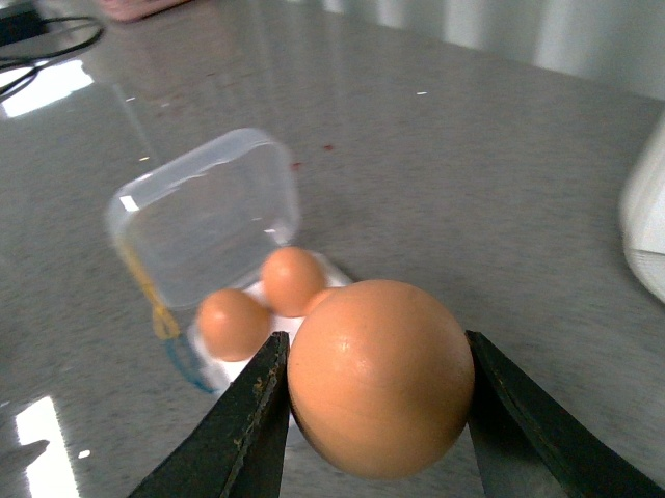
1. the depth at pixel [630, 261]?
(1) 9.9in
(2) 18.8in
1
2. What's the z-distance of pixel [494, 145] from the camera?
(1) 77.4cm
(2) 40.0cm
2
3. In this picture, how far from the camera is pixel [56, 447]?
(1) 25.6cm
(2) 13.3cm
1
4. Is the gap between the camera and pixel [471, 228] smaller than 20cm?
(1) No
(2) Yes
1
